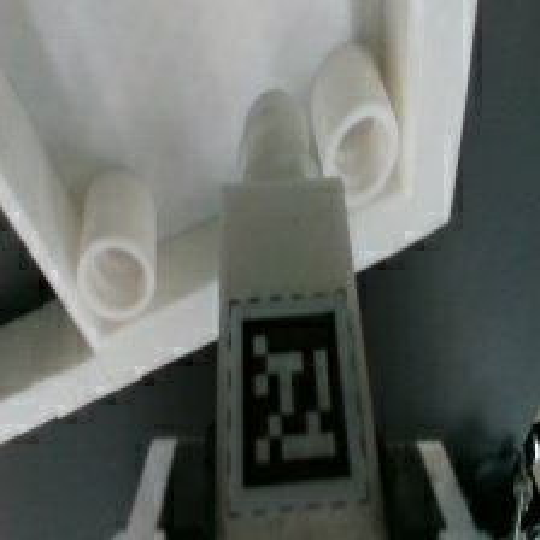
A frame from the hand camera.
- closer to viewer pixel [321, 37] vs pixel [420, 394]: Pixel [321, 37]
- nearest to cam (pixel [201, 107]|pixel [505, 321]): Pixel [201, 107]
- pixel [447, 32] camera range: 14.9 cm
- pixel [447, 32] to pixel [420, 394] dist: 23.8 cm
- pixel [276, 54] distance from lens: 16.8 cm
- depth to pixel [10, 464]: 28.1 cm
